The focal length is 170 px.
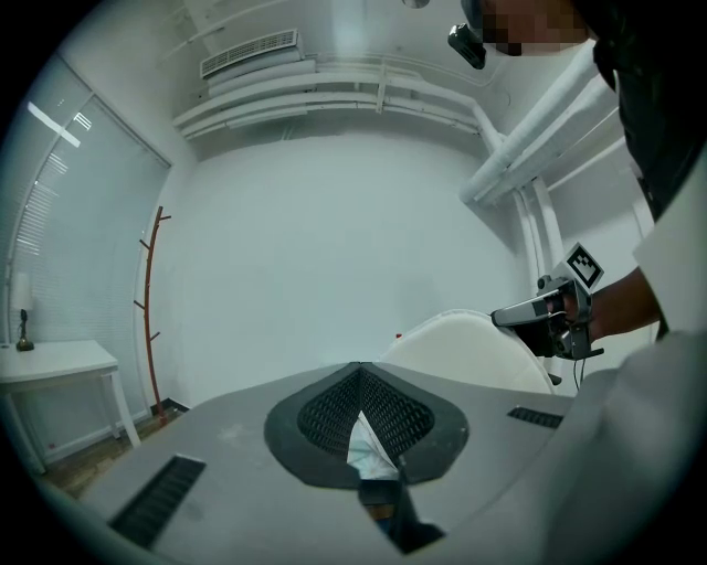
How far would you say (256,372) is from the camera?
3.167 ft

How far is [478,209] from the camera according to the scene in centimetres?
116.4

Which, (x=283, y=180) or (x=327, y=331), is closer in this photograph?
(x=327, y=331)

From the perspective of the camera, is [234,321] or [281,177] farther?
[281,177]

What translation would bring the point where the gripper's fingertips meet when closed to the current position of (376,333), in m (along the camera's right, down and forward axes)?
(0.126, 0.269, 0.907)

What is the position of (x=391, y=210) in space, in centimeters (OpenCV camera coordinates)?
(26.3, -51.9, 112.3)

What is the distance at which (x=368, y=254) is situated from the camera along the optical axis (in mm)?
1077

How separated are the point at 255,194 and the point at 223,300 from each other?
845 mm

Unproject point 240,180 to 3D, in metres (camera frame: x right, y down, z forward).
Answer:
(-0.982, -0.879, 1.134)

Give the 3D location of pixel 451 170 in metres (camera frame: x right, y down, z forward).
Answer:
(0.860, -1.003, 1.202)

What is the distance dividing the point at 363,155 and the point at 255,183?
0.92m

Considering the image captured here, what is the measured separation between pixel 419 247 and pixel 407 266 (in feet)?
0.55

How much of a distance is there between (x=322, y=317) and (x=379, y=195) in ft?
3.10

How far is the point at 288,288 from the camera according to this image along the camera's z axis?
1.04 m

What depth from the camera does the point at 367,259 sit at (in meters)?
1.07

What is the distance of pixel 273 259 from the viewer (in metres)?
1.05

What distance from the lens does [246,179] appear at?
44.73 inches

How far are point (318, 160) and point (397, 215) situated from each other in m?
0.79

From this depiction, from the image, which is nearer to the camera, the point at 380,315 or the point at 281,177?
the point at 380,315

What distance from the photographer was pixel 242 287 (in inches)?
40.32

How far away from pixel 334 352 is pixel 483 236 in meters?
1.43

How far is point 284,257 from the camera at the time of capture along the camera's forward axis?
105.9 cm

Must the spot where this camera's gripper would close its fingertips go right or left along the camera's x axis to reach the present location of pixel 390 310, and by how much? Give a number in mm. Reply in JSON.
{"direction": "right", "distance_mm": 218}

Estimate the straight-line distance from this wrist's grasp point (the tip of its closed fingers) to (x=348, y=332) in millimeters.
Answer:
942

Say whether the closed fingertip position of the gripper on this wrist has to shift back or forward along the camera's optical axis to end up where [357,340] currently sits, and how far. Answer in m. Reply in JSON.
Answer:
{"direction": "forward", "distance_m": 0.900}
